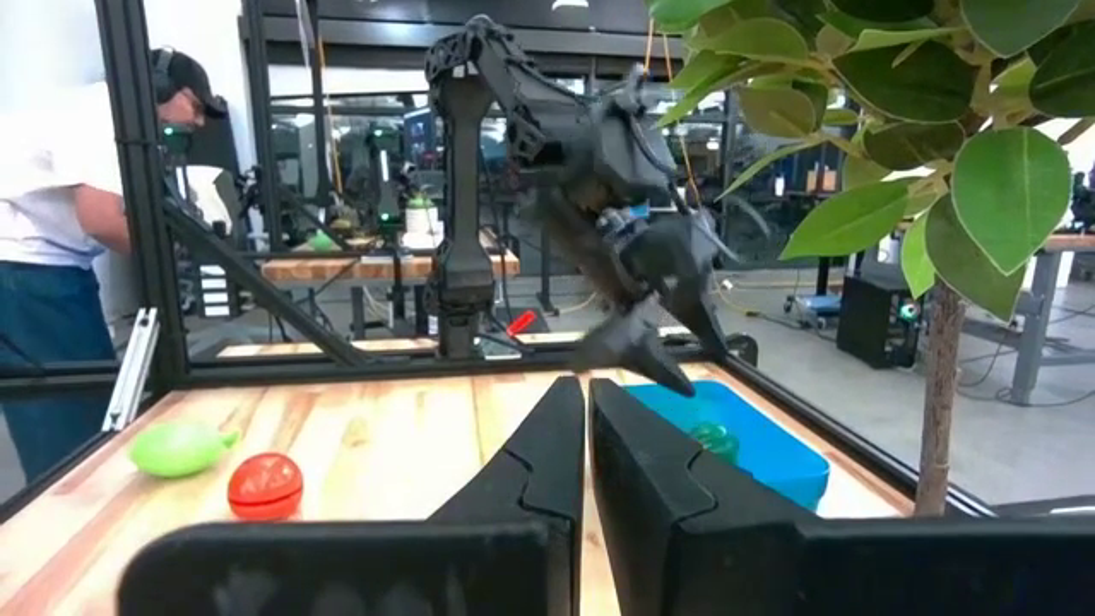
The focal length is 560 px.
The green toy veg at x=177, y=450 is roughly 4.6 cm across.
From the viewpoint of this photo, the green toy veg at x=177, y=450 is 48.0 cm away.
